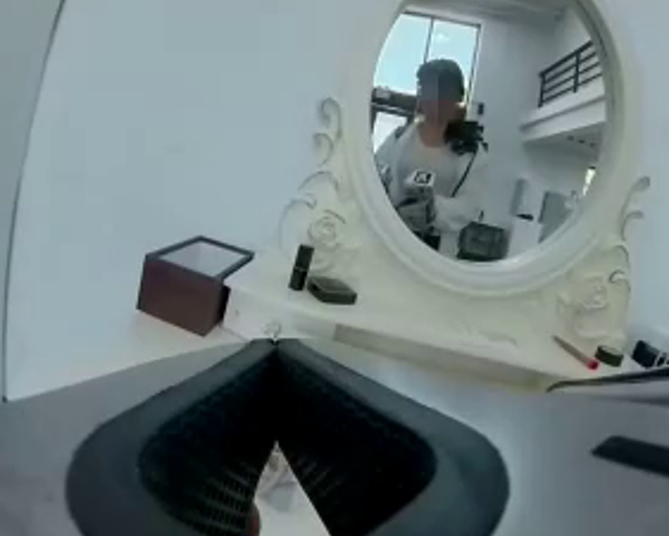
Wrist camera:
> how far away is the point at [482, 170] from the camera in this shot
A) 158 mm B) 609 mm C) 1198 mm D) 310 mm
B
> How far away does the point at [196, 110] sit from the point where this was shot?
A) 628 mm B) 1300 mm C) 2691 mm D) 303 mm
A
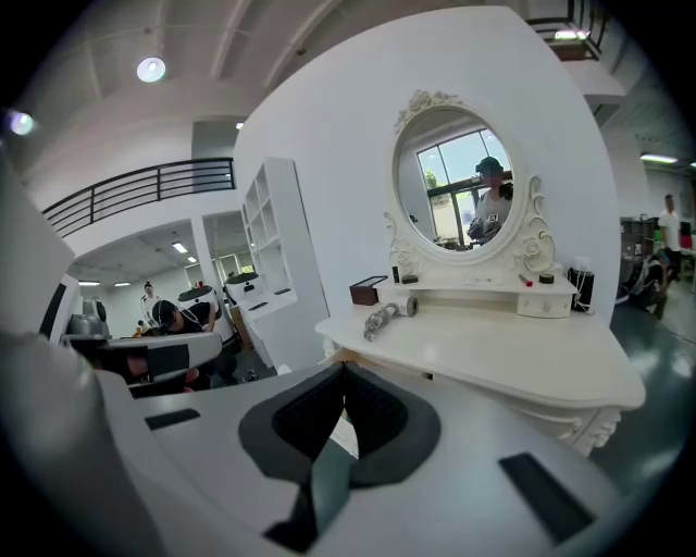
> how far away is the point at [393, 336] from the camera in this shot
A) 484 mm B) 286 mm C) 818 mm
A
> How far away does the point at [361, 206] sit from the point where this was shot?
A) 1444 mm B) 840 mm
B
